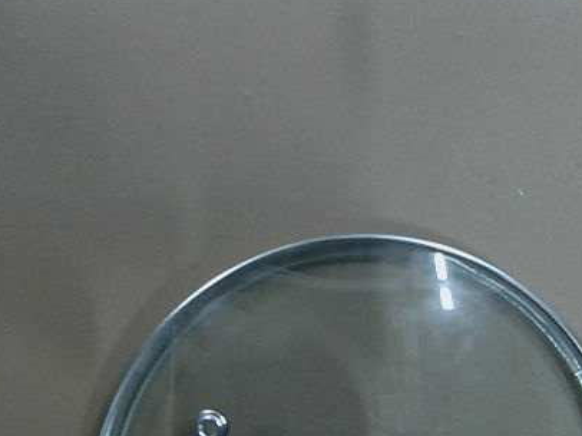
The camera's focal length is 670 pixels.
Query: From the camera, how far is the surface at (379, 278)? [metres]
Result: approximately 0.221 metres
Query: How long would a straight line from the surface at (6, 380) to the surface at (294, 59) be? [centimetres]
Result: approximately 14.1 centimetres
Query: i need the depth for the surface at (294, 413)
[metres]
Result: approximately 0.223 metres
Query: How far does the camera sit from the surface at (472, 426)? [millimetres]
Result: approximately 221 millimetres
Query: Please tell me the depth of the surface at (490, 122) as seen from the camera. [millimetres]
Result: approximately 218 millimetres
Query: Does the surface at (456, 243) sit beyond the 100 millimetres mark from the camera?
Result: yes
